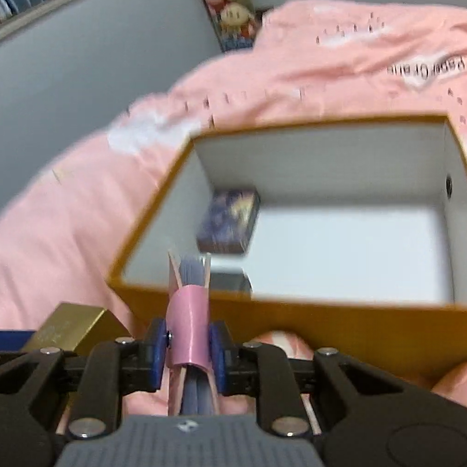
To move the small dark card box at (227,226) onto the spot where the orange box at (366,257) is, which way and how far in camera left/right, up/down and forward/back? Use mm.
right 136, down 34 and back 79
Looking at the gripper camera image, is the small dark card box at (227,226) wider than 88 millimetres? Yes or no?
no
